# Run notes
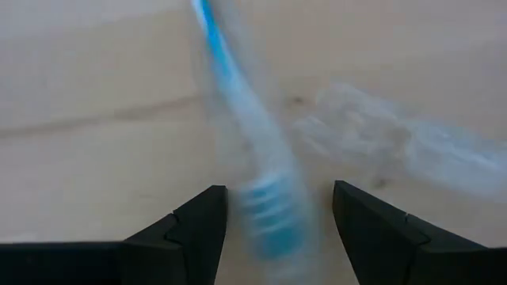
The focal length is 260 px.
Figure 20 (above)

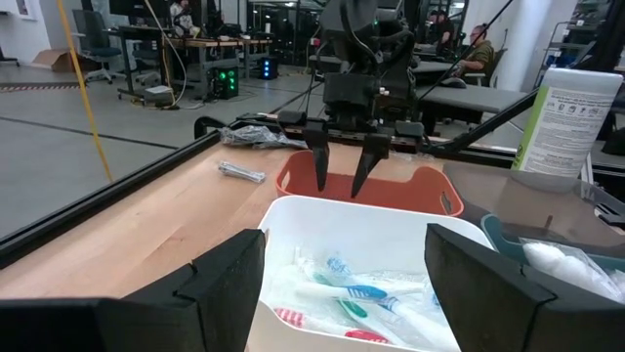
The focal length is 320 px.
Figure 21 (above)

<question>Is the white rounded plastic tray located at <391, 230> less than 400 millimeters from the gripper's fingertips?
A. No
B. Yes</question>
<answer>B.</answer>
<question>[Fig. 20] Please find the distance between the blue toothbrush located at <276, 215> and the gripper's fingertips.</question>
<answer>11 millimeters</answer>
